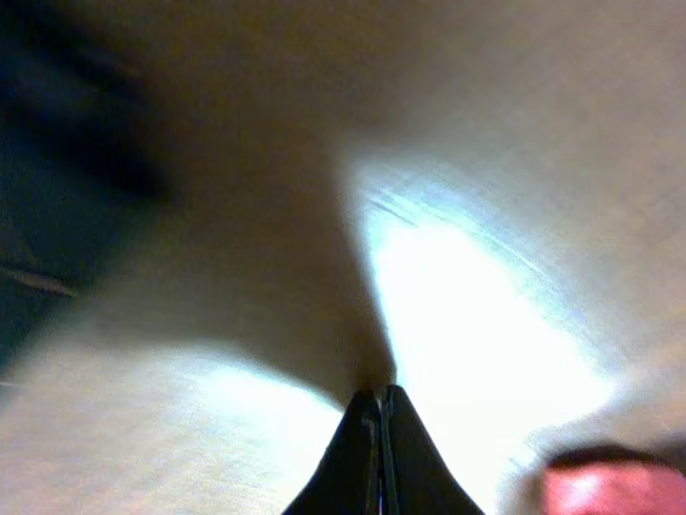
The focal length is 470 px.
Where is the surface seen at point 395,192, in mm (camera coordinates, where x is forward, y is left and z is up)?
(73, -8, 10)

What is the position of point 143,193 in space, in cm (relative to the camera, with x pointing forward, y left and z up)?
(6.9, 2.9, 0.9)

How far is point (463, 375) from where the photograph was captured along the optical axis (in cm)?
9.6

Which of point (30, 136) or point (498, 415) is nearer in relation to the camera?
point (30, 136)

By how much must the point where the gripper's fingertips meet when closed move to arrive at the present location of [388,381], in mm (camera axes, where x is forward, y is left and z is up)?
(0, -3, 9)

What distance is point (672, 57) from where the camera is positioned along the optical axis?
6.5cm

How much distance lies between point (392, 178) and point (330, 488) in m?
0.04

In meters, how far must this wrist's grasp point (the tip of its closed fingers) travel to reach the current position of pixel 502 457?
0.04

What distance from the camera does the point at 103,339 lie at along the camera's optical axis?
82mm

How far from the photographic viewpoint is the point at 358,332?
8.7 centimetres

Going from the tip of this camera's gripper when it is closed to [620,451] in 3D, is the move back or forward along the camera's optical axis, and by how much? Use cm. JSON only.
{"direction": "forward", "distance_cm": 2.2}

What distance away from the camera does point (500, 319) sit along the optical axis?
8.9 cm

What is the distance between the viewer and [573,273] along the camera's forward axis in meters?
0.09

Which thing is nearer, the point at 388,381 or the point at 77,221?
the point at 77,221

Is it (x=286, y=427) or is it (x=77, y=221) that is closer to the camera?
(x=77, y=221)

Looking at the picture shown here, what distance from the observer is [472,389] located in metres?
0.10

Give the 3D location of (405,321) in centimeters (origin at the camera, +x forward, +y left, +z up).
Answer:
(8.7, -1.2, -1.2)

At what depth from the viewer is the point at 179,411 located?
9.3 centimetres

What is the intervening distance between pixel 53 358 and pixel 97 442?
2.3 centimetres

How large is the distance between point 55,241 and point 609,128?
8.6 centimetres

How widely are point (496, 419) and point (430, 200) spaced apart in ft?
0.20

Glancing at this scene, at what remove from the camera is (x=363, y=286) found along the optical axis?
0.08 metres

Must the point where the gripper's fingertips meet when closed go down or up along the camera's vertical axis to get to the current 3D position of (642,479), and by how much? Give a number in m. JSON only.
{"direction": "down", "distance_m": 0.024}

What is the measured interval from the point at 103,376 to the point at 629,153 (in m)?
0.10
